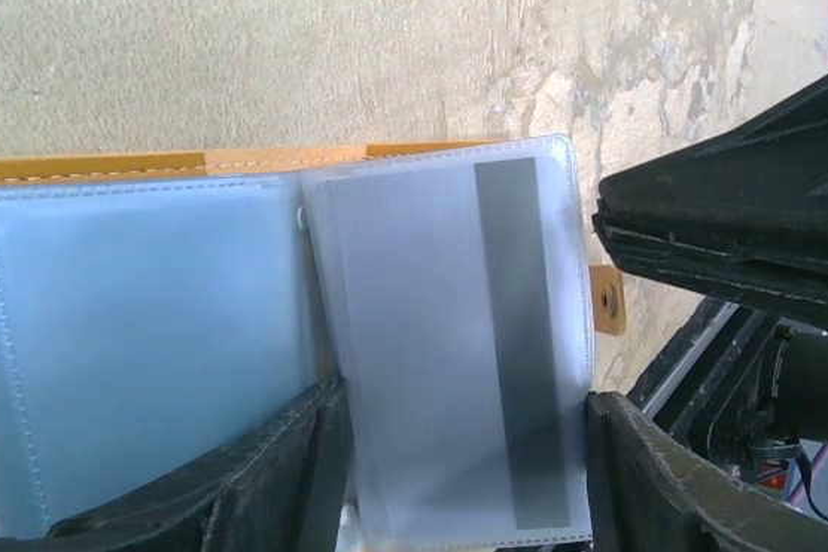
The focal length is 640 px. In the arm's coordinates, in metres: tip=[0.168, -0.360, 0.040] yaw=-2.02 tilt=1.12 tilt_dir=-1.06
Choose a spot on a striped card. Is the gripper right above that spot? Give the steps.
Striped card: at (517, 322)
Where the gripper would land: (469, 400)
Error right in the picture ≈ 0.001 m
Error up in the picture ≈ 0.019 m
Picture right, in the arm's axes = (cos(yaw), sin(yaw)) = (cos(-2.02), sin(-2.02)) = (-0.434, -0.901)
Picture up, in the arm's axes = (-sin(yaw), cos(yaw)) = (0.901, -0.434)
Move = error right · picture right + error up · picture up = 0.001 · (-0.434, -0.901) + 0.019 · (0.901, -0.434) = (0.017, -0.009) m
Target = tip + move = (0.168, -0.360) + (0.017, -0.009) = (0.185, -0.369) m
Length of the move = √(0.017² + (-0.009)²) = 0.019 m
Lined up (within 0.02 m)? 0.019 < 0.02, so yes
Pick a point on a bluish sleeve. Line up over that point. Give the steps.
Bluish sleeve: at (130, 351)
Where the gripper would land: (469, 400)
Error right in the picture ≈ -0.065 m
Error up in the picture ≈ 0.014 m
Picture right, in the arm's axes = (cos(yaw), sin(yaw)) = (cos(-2.02), sin(-2.02)) = (-0.434, -0.901)
Picture up, in the arm's axes = (-sin(yaw), cos(yaw)) = (0.901, -0.434)
Move = error right · picture right + error up · picture up = -0.065 · (-0.434, -0.901) + 0.014 · (0.901, -0.434) = (0.041, 0.052) m
Target = tip + move = (0.168, -0.360) + (0.041, 0.052) = (0.209, -0.308) m
Length of the move = √(0.041² + 0.052²) = 0.066 m
Lined up already (within 0.02 m)? 0.066 ≥ 0.02, so no
